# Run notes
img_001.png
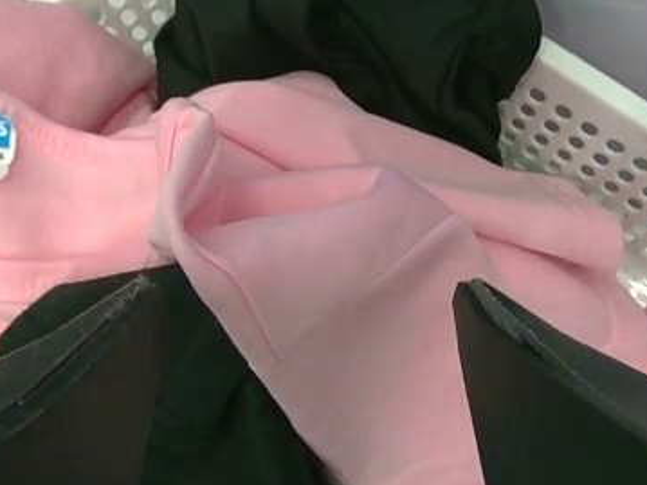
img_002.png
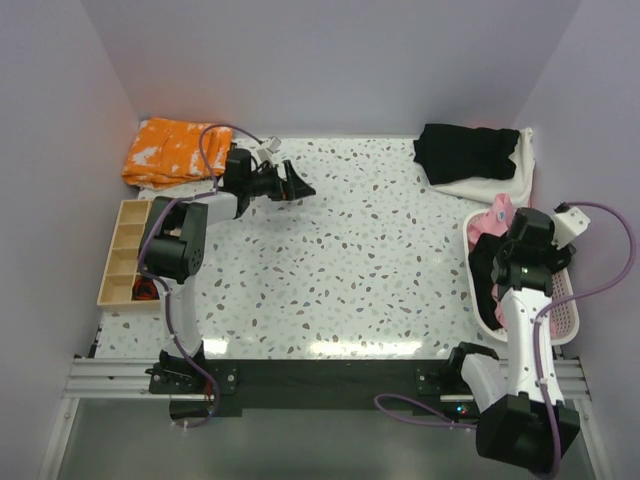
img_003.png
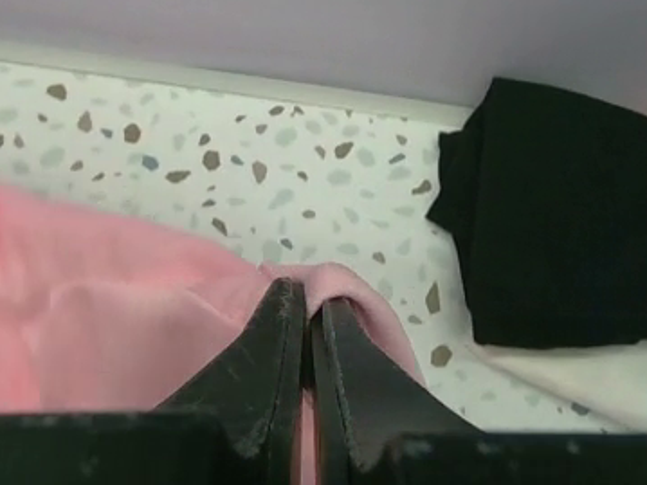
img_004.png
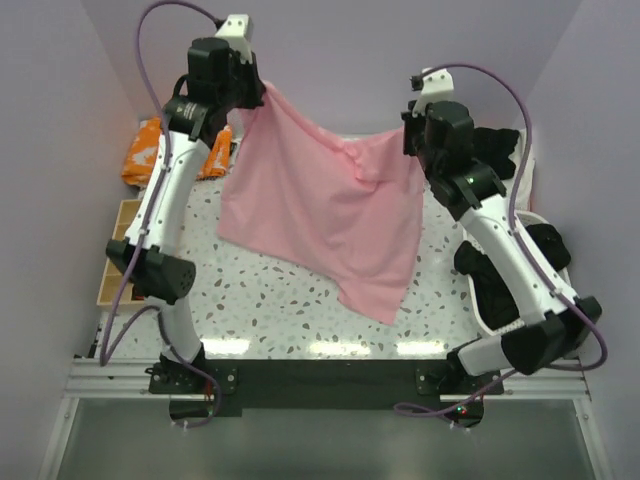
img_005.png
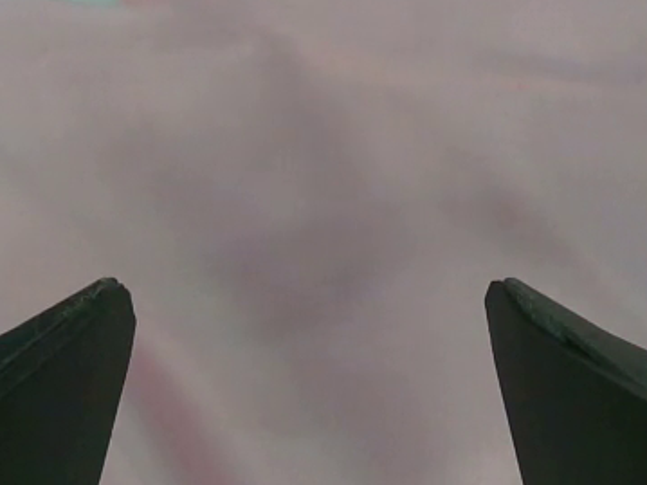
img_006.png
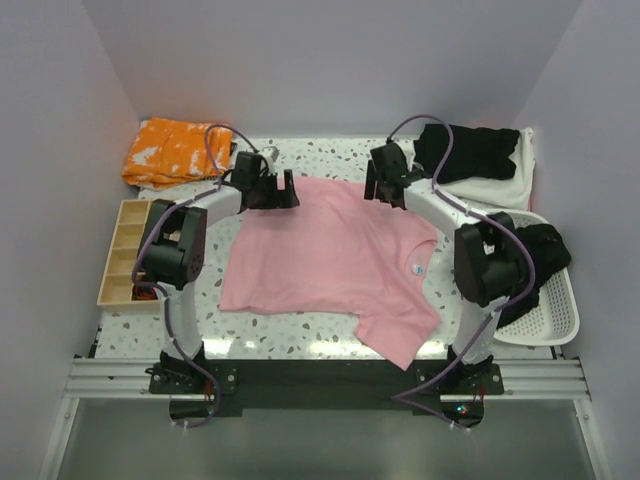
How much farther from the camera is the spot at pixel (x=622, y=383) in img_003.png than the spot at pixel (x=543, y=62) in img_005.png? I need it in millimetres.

276

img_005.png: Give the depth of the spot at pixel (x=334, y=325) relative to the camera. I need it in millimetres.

237

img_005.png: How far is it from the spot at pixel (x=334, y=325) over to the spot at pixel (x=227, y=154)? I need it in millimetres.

66

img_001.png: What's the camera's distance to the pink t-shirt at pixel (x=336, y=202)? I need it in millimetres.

210

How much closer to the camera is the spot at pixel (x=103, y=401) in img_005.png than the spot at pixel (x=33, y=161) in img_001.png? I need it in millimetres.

98

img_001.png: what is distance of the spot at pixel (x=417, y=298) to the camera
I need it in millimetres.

217

